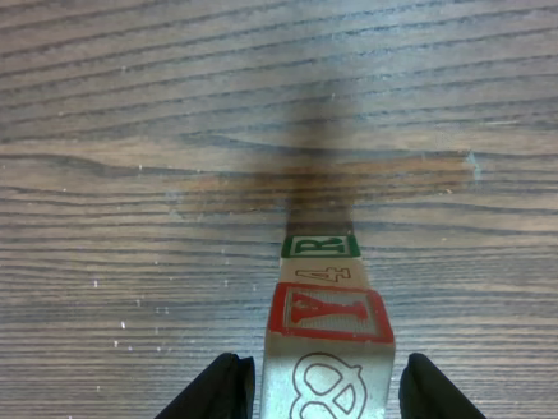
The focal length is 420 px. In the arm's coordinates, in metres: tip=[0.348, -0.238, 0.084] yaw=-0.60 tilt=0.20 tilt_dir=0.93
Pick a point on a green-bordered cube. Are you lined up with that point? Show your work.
Green-bordered cube: pixel (318, 247)
Spot straight below the gripper: (309, 377)
Offset right in the image: about 0.003 m
Offset up in the image: about 0.009 m
Image right, in the arm's axes = (cos(yaw), sin(yaw)) = (cos(-0.60), sin(-0.60)) = (0.825, -0.565)
Image up, in the arm's axes = (-sin(yaw), cos(yaw)) = (0.565, 0.825)
Move = offset right * image right + offset up * image up = 0.003 * (0.825, -0.565) + 0.009 * (0.565, 0.825) = (0.008, 0.006) m
New position = tip + move = (0.348, -0.238) + (0.008, 0.006) = (0.356, -0.232) m
Length of the move = sqrt(0.008^2 + 0.006^2) = 0.010 m
Lined up (within 0.02 m)? 0.010 < 0.02, so yes
